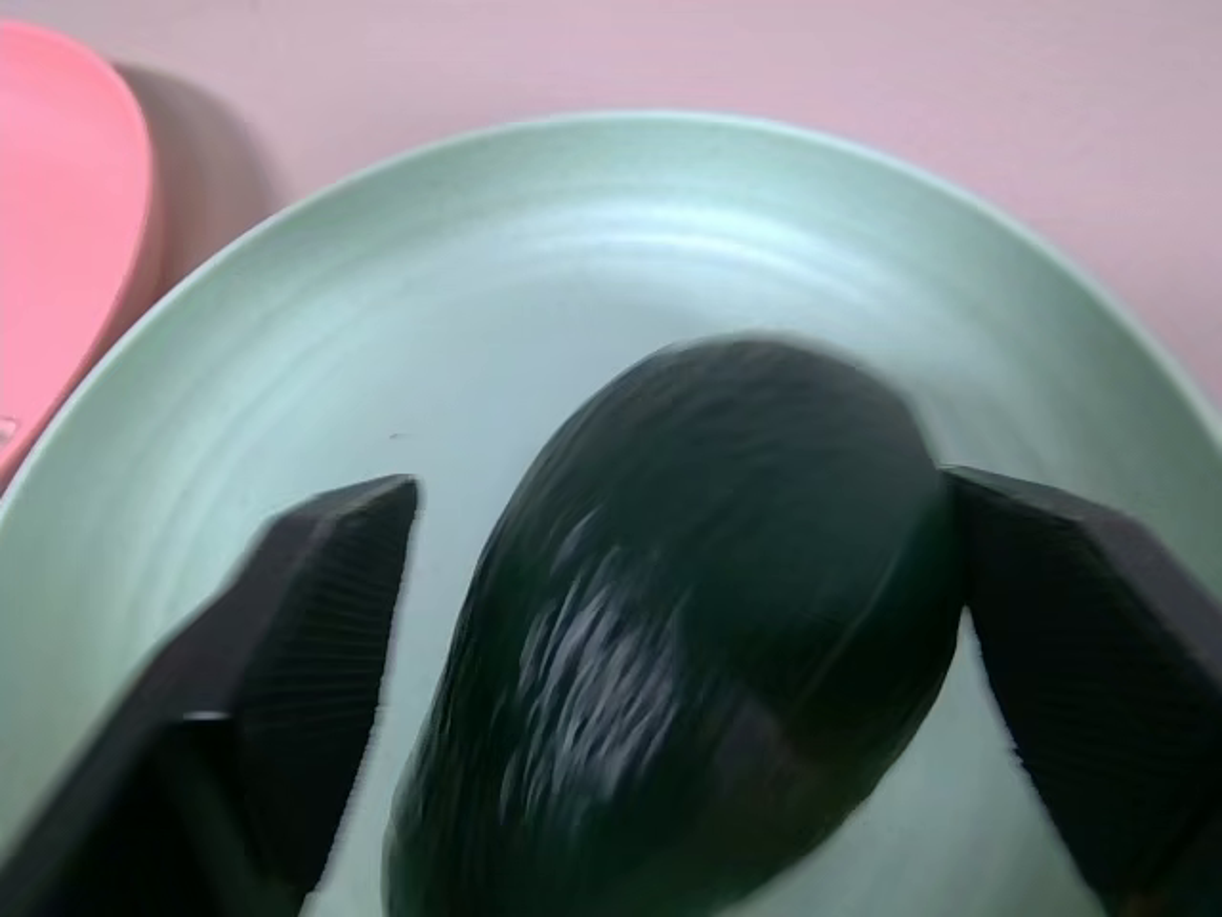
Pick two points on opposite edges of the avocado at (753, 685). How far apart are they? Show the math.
Actual span ≈ 5.3 cm
Edge pixels: (472, 586), (908, 740)
Span in pixels = √((908 - 472)² + (740 - 586)²) = 462 px
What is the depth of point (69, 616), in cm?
13.3
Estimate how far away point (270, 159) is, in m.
0.194
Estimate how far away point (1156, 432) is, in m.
0.123
